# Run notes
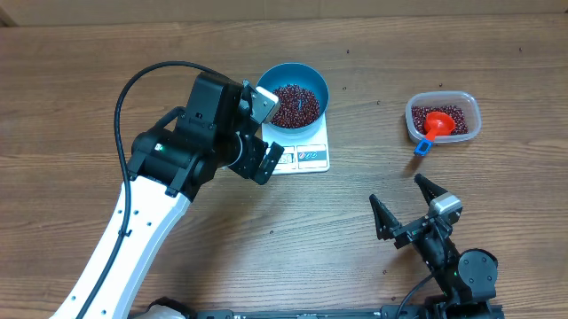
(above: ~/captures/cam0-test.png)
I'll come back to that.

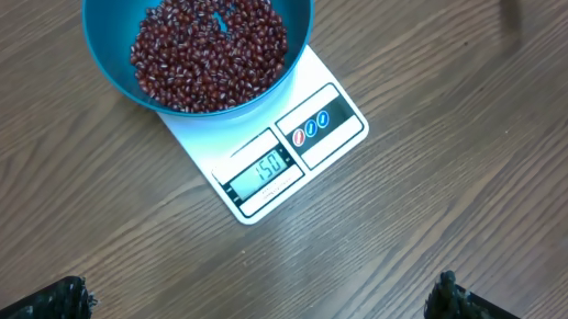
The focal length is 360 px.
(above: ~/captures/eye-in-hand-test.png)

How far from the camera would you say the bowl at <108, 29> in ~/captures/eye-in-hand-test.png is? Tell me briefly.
The depth of the bowl at <108, 29> in ~/captures/eye-in-hand-test.png is 27.9 centimeters.
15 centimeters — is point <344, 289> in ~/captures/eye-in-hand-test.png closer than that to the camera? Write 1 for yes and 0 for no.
0
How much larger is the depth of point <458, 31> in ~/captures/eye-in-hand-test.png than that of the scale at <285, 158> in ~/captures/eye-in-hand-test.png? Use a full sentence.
The depth of point <458, 31> in ~/captures/eye-in-hand-test.png minus the depth of the scale at <285, 158> in ~/captures/eye-in-hand-test.png comes out to 5.4 centimeters.
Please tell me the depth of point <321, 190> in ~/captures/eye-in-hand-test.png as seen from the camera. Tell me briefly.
Point <321, 190> in ~/captures/eye-in-hand-test.png is at a depth of 34.7 centimeters.
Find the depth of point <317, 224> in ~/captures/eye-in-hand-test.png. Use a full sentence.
The estimated depth of point <317, 224> in ~/captures/eye-in-hand-test.png from the camera is 34.1 centimeters.
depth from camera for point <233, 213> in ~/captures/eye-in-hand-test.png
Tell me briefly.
Point <233, 213> in ~/captures/eye-in-hand-test.png appears at a camera distance of 33.7 centimeters.
